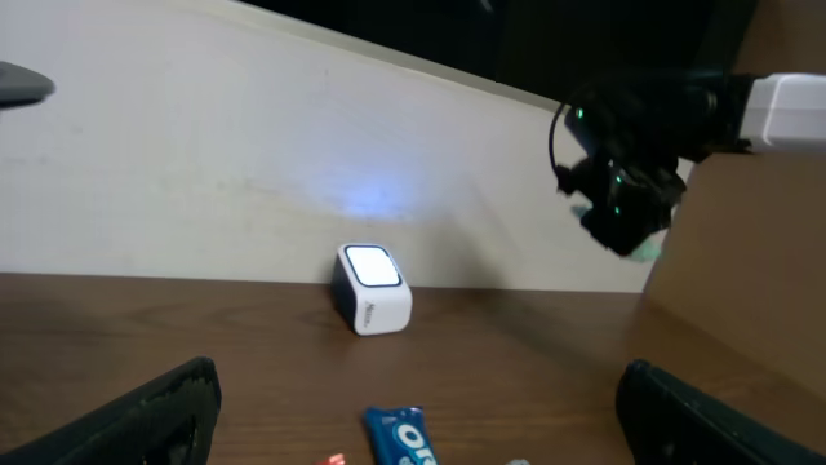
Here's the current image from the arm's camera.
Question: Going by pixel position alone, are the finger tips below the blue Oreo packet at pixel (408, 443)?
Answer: No.

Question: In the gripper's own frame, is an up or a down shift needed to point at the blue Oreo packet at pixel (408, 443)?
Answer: It's down.

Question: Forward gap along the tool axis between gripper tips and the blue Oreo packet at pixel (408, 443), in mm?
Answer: Around 179 millimeters forward.

